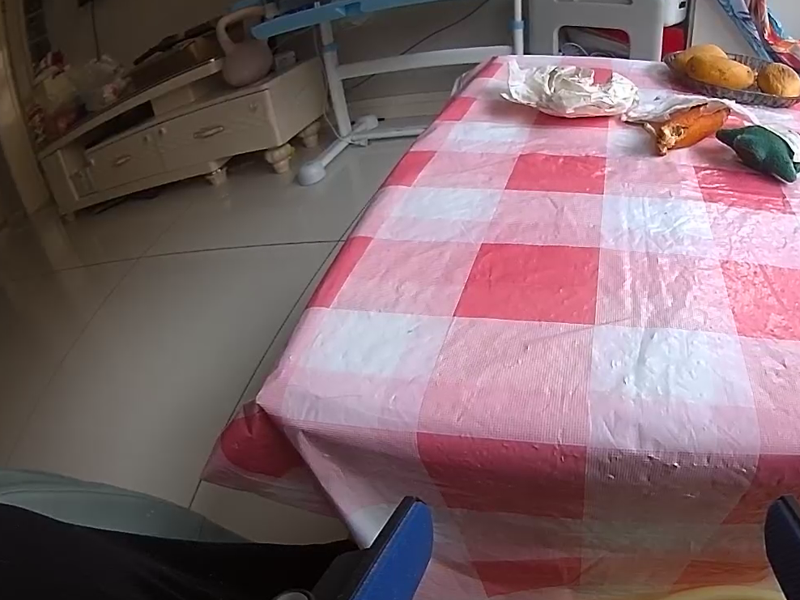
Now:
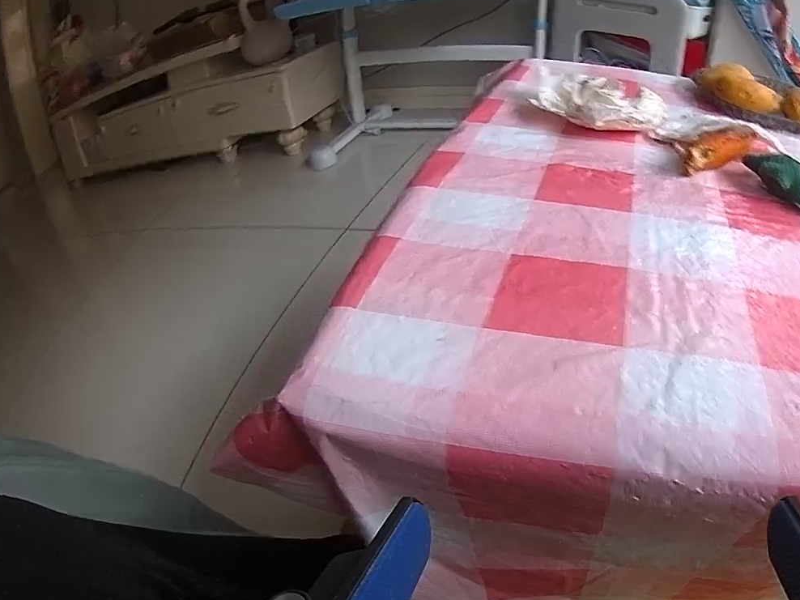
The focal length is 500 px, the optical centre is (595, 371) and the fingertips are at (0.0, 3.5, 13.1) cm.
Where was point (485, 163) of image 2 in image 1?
[457, 159]
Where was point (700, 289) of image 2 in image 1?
[673, 264]
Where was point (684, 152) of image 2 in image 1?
[656, 132]
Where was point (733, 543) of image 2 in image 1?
[722, 521]
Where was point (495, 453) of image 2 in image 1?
[466, 438]
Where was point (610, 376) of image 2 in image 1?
[580, 355]
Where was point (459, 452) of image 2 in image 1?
[430, 440]
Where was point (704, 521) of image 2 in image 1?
[686, 497]
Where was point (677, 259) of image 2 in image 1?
[649, 235]
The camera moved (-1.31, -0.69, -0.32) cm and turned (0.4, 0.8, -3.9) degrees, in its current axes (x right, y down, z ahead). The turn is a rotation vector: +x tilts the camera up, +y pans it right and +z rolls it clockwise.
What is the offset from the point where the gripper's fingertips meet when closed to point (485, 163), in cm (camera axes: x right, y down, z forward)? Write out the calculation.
Same point in image 1: (457, 159)
Lens distortion: too large to triangulate
Depth ≈ 29.5 cm
Right of the camera ≈ -7.0 cm
Down from the camera ≈ -13.3 cm
From the fingertips = (right, down, depth) - fingertips = (-7.0, -13.3, 29.5) - (0.0, 3.5, 13.1) = (-7.0, -16.8, 16.4) cm
Between the fingers? no
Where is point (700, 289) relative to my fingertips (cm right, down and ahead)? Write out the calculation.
Same point in image 1: (673, 264)
Lens distortion: small
With the camera's turn undone = (673, 264) rotated by (-0.4, -0.8, 3.9) degrees = (673, 273)
Parallax in x = 673 - 700 = -27 px
Pixels from centre = 673 - 595 = 78 px
Depth = (focal length * move right - pixels from centre * move ahead) / parallax = (500 * (-1.31) - 78 * (-0.32)) / (-27) = (-655 - (-24.96)) / (-27) = -630.04 / (-27) = 23.3 cm
Right of the camera = (x - centre x) * depth / focal length = (700 - 595) * 23.3 / 500 = 4.9 cm
Down from the camera = (y - centre y) * depth / focal length = (289 - 371) * 23.3 / 500 = -3.8 cm
From the fingertips = (right, down, depth) - fingertips = (4.9, -3.8, 23.3) - (0.0, 3.5, 13.1) = (4.9, -7.3, 10.2) cm
Between the fingers? no
